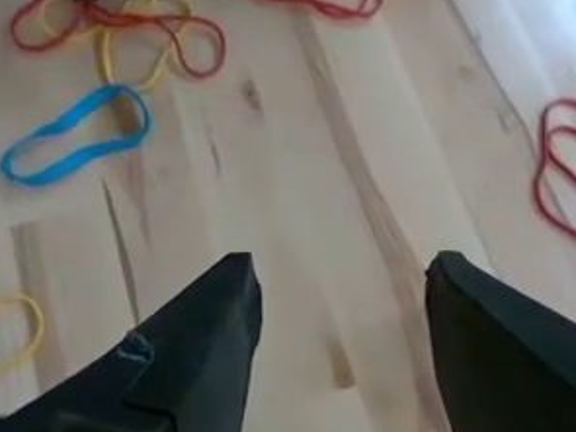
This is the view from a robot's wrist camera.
I need the actual distance from the spot at pixel (246,186) to the spot at pixel (446,12), not the on-screen one. Measure in centimeters.

17.1 cm

Need depth of the spot at pixel (237,315) from the camera. Measure in centimeters.

8.4 cm

What depth would a depth sensor at the camera report for the spot at pixel (112,129) (centimeters)?

31.1 cm

